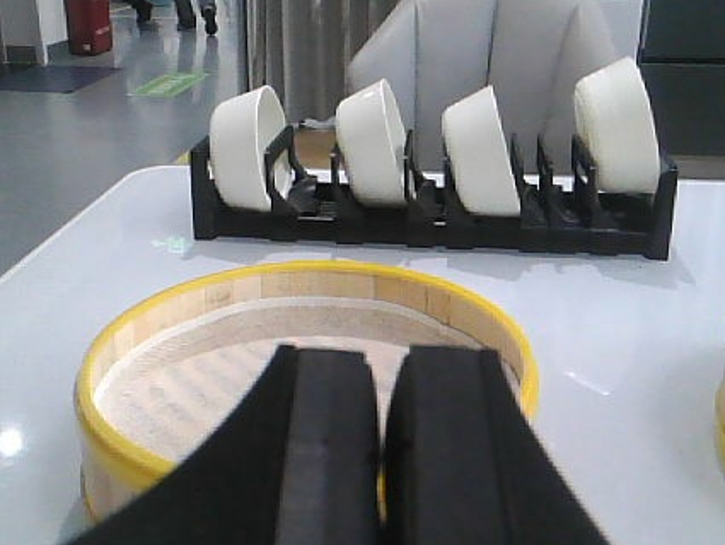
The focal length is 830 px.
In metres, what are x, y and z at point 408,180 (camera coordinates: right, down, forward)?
(0.039, -0.079, 0.711)

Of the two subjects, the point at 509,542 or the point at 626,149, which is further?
the point at 626,149

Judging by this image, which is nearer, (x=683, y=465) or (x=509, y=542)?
(x=509, y=542)

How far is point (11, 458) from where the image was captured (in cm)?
44.9

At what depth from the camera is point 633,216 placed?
691mm

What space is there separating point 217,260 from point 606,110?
1.116ft

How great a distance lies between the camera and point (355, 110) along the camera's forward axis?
28.07 inches

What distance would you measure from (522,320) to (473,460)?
51.4 cm

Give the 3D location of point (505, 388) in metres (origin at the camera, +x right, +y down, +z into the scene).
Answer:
(0.018, 0.014, 0.105)

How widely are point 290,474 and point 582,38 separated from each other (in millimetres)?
1464

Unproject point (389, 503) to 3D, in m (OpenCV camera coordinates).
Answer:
(0.003, 0.024, 0.091)

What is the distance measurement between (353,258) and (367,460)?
1.990ft

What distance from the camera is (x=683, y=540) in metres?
0.389

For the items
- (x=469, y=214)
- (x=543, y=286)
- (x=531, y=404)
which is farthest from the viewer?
(x=469, y=214)

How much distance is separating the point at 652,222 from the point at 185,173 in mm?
496

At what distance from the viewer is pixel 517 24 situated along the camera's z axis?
59.34 inches

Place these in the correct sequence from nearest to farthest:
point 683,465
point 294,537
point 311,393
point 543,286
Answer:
point 294,537 < point 311,393 < point 683,465 < point 543,286

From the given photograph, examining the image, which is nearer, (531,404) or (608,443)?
(531,404)

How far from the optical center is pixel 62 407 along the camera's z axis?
494 mm

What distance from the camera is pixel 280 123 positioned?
0.778m

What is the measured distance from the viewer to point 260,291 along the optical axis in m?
0.514

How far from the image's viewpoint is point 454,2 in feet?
5.027

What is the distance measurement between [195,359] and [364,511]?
0.413 meters
